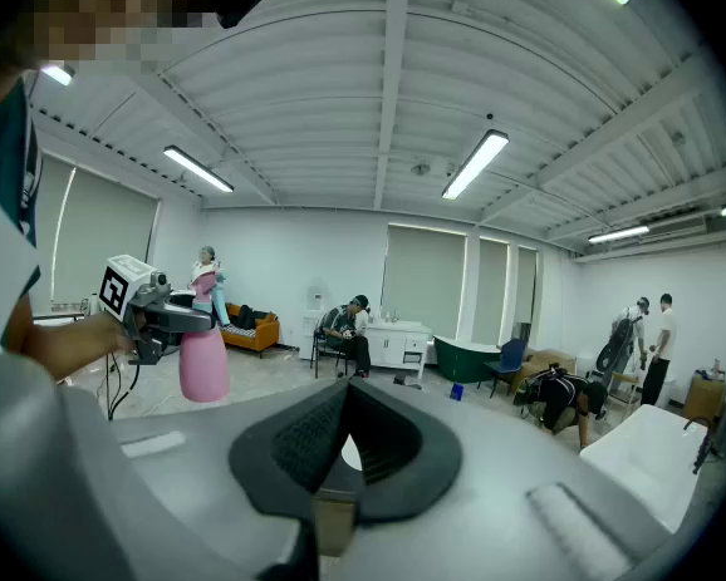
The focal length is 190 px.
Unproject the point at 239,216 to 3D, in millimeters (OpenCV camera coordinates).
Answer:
(-2591, -1563, 3369)

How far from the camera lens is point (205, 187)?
2721 mm

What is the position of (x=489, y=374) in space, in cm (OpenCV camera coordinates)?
(218.6, 145.1, 282.9)

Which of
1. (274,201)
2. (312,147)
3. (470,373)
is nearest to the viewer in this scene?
(312,147)

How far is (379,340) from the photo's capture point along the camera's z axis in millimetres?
2919

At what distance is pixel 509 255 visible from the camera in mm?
3501

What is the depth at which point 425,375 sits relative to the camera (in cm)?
301.8

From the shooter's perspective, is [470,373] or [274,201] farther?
[274,201]

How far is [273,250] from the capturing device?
3.40 m

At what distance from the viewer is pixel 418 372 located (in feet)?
9.72

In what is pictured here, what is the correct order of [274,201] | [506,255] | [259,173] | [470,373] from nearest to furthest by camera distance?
[259,173] < [470,373] < [274,201] < [506,255]

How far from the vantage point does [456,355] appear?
2.79m

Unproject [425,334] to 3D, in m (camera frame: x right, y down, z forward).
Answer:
(0.990, 0.699, 2.928)

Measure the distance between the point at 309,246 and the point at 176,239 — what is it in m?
2.86

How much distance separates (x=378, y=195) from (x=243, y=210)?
2.85 metres

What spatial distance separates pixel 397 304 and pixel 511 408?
2486mm

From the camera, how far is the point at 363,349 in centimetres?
244.2

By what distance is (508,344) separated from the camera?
2.61 metres

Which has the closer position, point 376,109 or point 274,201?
point 376,109

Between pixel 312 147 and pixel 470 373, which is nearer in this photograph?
pixel 312 147

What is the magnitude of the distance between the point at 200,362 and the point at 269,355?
127.26 inches

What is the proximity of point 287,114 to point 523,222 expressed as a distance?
4.37m

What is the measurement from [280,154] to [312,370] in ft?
10.25
